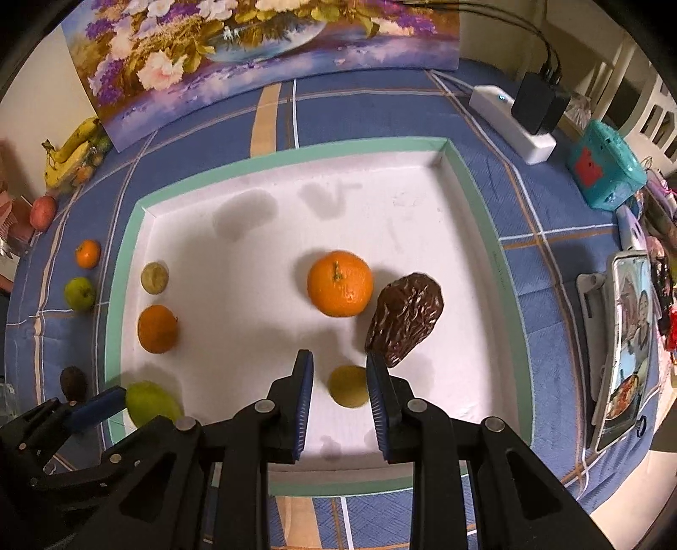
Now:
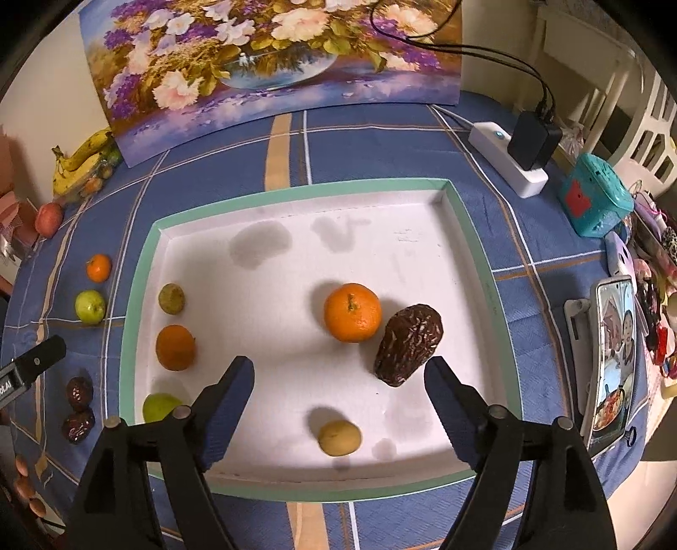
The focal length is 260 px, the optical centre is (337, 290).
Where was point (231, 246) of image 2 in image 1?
[214, 218]
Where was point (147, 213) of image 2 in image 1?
[134, 195]
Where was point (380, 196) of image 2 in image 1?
[373, 159]
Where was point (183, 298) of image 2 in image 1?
[165, 277]
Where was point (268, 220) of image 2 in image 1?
[252, 189]
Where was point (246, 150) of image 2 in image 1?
[232, 122]
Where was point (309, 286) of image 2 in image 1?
[296, 257]
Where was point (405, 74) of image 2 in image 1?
[399, 39]
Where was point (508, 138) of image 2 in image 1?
[511, 101]
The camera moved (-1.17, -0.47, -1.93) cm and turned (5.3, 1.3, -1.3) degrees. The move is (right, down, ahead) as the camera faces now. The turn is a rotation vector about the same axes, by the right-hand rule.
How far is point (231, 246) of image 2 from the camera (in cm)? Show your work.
Same point in image 1: (214, 218)
Lens distortion: too large to triangulate
Depth by eye ≈ 22.3 cm
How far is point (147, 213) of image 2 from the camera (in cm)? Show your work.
Same point in image 1: (134, 195)
Lens distortion: too large to triangulate
Depth by eye ≈ 25.6 cm
